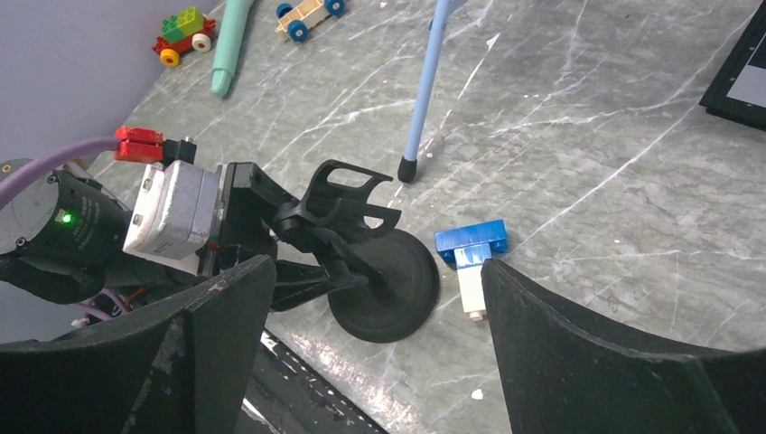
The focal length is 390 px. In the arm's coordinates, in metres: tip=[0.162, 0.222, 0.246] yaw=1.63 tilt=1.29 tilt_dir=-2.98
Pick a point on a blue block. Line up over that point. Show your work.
Blue block: pixel (485, 232)
Where the gripper would land: (473, 331)
Gap right in the image ≈ 0.022 m
Gap up in the image ≈ 0.082 m
Image right, in the arm's axes = (cos(yaw), sin(yaw)) = (cos(1.63), sin(1.63)) = (-0.059, 0.998)
Image up, in the arm's axes = (-sin(yaw), cos(yaw)) = (-0.998, -0.059)
Move = gap right × image right + gap up × image up = 0.022 × (-0.059, 0.998) + 0.082 × (-0.998, -0.059) = (-0.083, 0.017) m
Goal = tip + move = (0.162, 0.222) + (-0.083, 0.017) = (0.079, 0.239) m
Length of the move = √((-0.083)² + 0.017²) = 0.085 m
Lined up before the move (within 0.02 m)? 0.085 ≥ 0.02, so no
